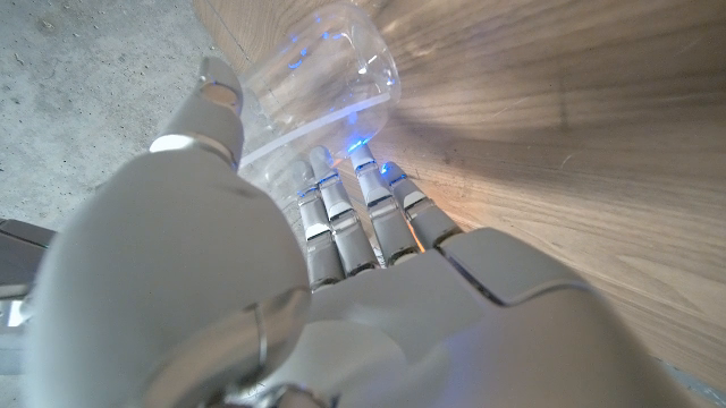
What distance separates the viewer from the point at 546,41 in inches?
4.12

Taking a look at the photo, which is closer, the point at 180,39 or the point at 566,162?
the point at 566,162

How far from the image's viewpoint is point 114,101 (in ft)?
1.977

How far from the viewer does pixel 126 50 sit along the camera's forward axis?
0.589 meters

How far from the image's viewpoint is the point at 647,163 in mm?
105

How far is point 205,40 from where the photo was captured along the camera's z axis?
65.4cm

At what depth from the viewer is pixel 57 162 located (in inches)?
22.99

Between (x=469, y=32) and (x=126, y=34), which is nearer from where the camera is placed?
(x=469, y=32)

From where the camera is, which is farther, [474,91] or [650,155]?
[474,91]

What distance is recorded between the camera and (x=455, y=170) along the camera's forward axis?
8.32 inches

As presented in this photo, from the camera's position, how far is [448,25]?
0.133m

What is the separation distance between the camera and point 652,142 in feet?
0.326

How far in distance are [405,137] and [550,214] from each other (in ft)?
0.418

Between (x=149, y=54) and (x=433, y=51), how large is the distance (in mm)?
757

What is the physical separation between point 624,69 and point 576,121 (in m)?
0.026

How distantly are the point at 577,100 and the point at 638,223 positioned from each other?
66mm

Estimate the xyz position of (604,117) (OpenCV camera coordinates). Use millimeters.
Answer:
(103, -36, 106)

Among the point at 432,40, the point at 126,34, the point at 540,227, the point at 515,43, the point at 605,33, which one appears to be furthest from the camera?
the point at 126,34

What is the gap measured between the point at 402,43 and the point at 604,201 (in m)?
0.141

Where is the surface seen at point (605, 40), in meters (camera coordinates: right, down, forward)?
(0.088, -0.056, 0.091)

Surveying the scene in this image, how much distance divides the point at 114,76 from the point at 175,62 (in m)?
0.130

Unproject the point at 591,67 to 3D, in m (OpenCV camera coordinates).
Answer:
(0.091, -0.051, 0.099)

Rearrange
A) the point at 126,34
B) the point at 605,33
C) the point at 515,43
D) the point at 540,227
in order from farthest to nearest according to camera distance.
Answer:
the point at 126,34 → the point at 540,227 → the point at 515,43 → the point at 605,33
